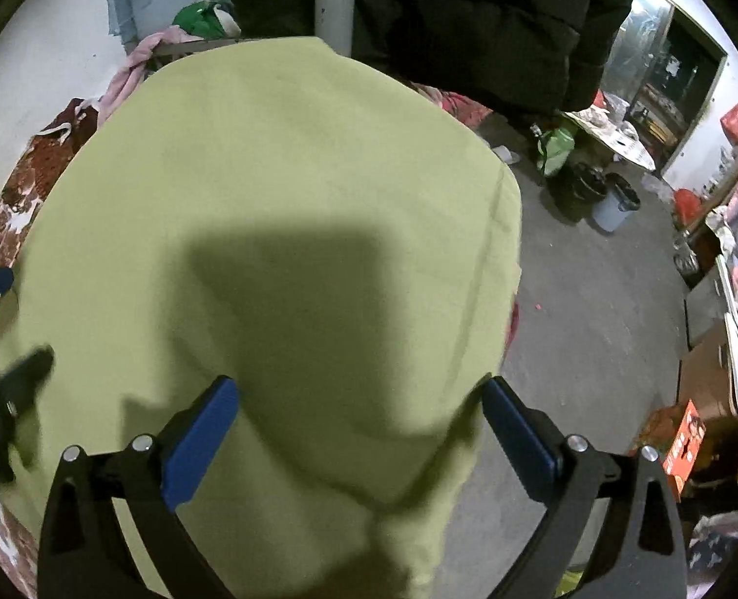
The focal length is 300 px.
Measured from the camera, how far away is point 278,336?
11.2cm

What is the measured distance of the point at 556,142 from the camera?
1.27 m

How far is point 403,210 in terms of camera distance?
0.12 m

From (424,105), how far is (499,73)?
214 millimetres

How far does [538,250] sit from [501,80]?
1.10m

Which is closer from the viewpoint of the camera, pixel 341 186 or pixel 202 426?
pixel 202 426

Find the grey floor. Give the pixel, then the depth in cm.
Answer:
[607, 323], 103.2 cm

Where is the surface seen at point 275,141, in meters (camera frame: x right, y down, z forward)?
(-0.043, -0.073, 0.121)

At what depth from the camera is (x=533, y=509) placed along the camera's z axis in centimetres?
67.8

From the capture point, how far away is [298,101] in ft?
0.41

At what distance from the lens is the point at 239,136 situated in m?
0.12

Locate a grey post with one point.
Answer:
(334, 10)

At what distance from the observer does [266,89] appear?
0.12m

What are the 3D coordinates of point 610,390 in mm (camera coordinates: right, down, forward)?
(990, 375, 889)

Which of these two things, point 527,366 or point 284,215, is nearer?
point 284,215

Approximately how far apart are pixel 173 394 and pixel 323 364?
2.64 inches

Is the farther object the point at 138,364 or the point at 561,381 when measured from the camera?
the point at 561,381

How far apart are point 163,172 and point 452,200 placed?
14.0cm

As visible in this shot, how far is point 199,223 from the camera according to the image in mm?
112
